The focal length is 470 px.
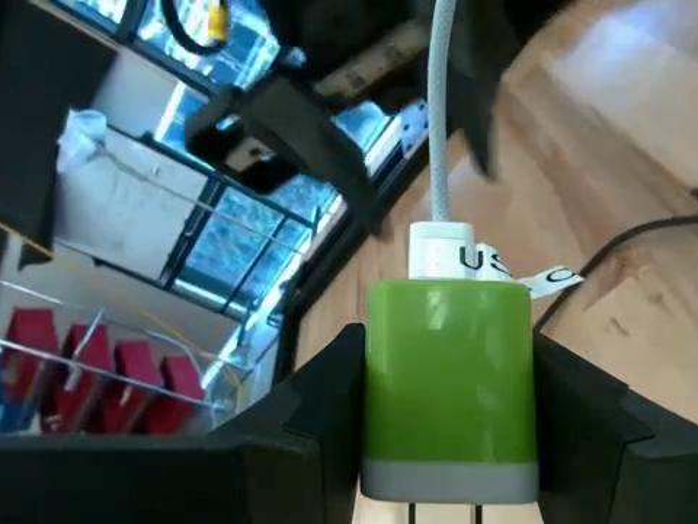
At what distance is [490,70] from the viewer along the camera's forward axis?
19.0cm

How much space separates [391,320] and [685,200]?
0.204 metres

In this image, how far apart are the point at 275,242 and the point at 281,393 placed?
346.9cm

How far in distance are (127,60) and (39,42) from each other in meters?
0.471

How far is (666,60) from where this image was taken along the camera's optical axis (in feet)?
0.858

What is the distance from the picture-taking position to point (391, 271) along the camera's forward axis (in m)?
0.486

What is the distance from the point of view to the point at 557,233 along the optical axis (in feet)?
0.934

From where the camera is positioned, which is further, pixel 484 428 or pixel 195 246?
pixel 195 246

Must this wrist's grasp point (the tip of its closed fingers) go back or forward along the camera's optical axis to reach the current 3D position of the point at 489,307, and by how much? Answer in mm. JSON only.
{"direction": "back", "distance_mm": 23}

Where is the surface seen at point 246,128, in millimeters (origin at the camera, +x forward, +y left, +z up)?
(202, 42, 56)

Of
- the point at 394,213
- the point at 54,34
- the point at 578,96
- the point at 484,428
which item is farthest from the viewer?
the point at 54,34

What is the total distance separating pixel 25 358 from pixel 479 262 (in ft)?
12.835

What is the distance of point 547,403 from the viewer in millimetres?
78

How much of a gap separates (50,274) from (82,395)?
0.870 m

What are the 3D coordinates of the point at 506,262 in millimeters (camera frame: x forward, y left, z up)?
(319, -111, 0)

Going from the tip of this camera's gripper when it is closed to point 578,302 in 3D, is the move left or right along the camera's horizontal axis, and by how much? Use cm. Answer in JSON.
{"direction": "right", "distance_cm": 10.5}

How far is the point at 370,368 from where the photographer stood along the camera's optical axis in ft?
0.289

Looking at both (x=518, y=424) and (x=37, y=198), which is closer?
(x=518, y=424)

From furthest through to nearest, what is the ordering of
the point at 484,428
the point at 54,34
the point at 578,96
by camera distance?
the point at 54,34 > the point at 578,96 > the point at 484,428

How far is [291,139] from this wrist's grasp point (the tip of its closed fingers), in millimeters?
118

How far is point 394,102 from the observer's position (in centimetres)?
23.0

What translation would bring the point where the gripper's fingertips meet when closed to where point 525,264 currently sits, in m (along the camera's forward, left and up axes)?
(0.193, -0.095, 0.019)

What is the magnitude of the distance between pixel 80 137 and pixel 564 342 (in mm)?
3534

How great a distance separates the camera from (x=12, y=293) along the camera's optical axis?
11.482 feet

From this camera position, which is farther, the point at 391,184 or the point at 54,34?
the point at 54,34

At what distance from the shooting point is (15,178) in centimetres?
323.8

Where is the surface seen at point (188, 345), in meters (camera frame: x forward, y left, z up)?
(3.763, 1.224, -0.645)
